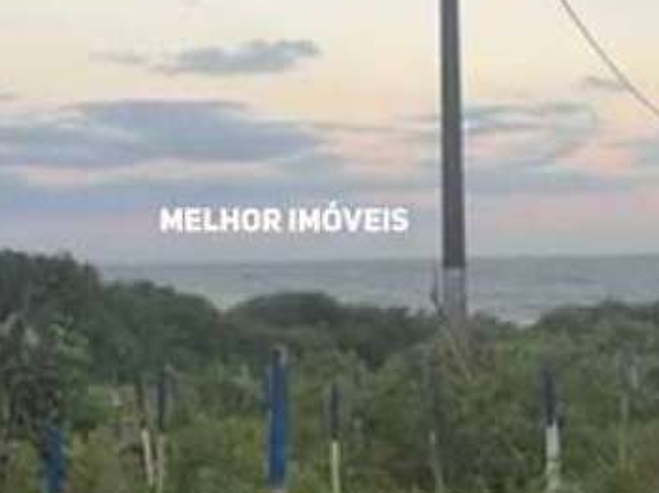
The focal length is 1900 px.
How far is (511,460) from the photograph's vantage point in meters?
13.8

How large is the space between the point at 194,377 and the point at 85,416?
23.6ft

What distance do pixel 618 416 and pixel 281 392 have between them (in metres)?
8.49

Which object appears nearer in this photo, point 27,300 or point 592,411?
point 27,300

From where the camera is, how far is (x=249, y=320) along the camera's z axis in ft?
116

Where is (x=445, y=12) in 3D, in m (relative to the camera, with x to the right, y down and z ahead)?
(0.98, -1.98, 16.05)

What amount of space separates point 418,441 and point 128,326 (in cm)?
1323

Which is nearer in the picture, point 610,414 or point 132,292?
point 610,414

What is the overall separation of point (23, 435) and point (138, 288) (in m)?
27.7

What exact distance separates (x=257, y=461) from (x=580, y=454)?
10.6 feet

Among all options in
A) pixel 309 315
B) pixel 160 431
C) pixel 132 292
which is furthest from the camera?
pixel 309 315

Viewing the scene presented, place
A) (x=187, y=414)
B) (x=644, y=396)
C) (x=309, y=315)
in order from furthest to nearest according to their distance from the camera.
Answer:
(x=309, y=315) → (x=644, y=396) → (x=187, y=414)

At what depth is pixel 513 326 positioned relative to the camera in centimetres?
2986

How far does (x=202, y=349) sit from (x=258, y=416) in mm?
13703

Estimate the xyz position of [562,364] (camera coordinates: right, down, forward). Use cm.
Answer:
(222, 112, 1826)

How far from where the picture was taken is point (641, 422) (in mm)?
17002

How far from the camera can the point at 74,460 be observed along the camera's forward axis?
10527 mm

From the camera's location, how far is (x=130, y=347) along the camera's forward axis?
2442cm

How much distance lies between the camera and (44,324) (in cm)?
619

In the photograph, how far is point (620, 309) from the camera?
1870 inches

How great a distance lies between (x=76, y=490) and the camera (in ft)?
33.9

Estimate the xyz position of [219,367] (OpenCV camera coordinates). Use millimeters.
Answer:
(-1242, 1369, 21468)

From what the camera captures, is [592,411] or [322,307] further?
[322,307]
